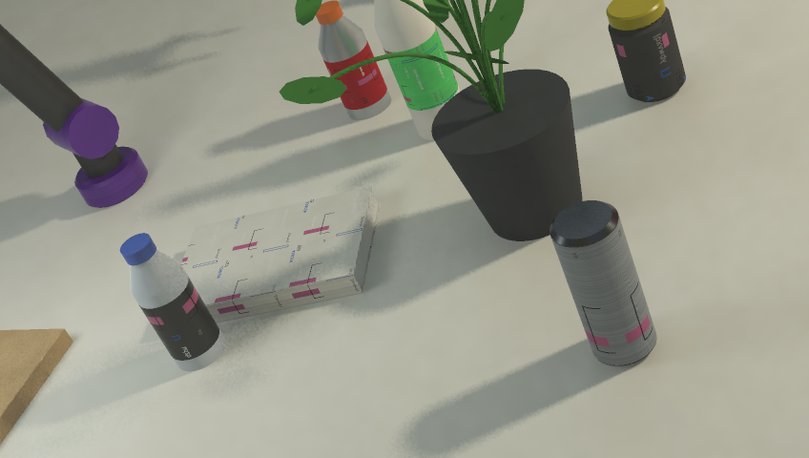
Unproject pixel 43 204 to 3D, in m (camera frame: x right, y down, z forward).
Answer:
(-0.456, -0.031, 1.552)

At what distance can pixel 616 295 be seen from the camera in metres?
0.93

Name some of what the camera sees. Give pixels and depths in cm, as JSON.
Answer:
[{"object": "can", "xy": [604, 281], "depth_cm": 92.1}, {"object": "bottle", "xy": [346, 52], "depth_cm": 138.2}]

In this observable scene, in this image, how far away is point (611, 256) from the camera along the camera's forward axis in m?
0.91

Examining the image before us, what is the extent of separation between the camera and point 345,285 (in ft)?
3.83

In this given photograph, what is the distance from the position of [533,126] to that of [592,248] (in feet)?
0.66

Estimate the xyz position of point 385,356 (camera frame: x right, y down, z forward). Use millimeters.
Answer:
(-16, 113, 1088)

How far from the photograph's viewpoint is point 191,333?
1146 mm

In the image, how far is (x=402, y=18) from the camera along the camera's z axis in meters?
1.26

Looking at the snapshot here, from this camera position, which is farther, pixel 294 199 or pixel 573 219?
pixel 294 199

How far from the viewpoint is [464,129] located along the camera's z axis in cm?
111.0

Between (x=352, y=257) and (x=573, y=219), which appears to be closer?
(x=573, y=219)

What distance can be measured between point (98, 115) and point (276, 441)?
55.6 cm

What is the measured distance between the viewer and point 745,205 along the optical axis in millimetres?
1077

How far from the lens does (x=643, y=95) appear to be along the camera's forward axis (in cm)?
124.6

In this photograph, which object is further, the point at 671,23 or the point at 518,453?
the point at 671,23

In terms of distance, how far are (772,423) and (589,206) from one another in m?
0.20

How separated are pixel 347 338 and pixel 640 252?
27.6cm
